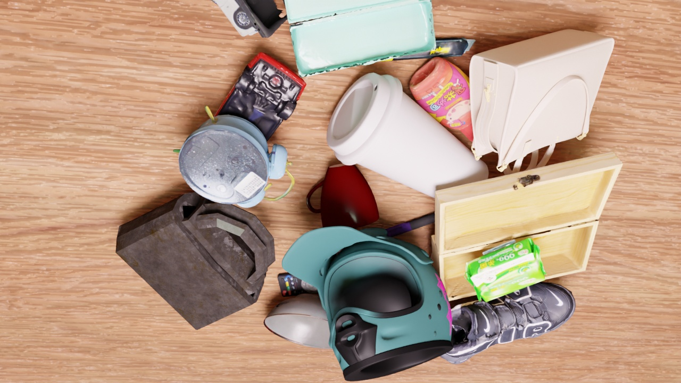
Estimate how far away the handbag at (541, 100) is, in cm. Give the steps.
Edge pixels: (469, 66), (607, 65)
Actual size parallel to the image plane: about 18.9 cm
Size in the image = sqrt((607 - 469)^2 + (66 - 65)^2) = 138 px
Focal length: about 490 px
Distance from the camera = focal length * actual size / size in the image = 490 * 18.9 / 138 = 67.1 cm
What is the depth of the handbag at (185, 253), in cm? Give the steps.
Edge pixels: (158, 206), (256, 301)
Actual size parallel to the image plane: about 20.6 cm
Size in the image = sqrt((256 - 158)^2 + (301 - 206)^2) = 136 px
Distance from the camera = focal length * actual size / size in the image = 490 * 20.6 / 136 = 74.2 cm
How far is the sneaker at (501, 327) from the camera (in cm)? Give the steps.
Edge pixels: (441, 355), (574, 310)
Actual size parallel to the image plane: about 23.1 cm
Size in the image = sqrt((574 - 441)^2 + (355 - 310)^2) = 140 px
Distance from the camera = focal length * actual size / size in the image = 490 * 23.1 / 140 = 80.8 cm
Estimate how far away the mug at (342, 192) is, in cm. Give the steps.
Edge pixels: (306, 200), (376, 200)
Actual size parallel to the image plane: about 10.5 cm
Size in the image = 376 - 306 = 70 px
Distance from the camera = focal length * actual size / size in the image = 490 * 10.5 / 70 = 73.5 cm
